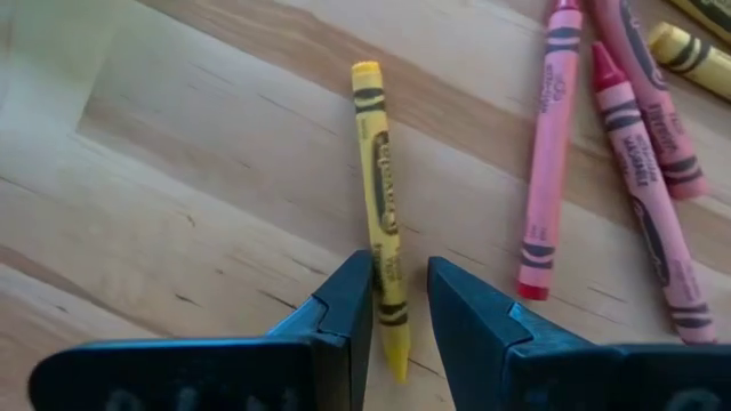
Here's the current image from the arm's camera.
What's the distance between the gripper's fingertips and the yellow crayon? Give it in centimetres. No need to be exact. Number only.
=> 2
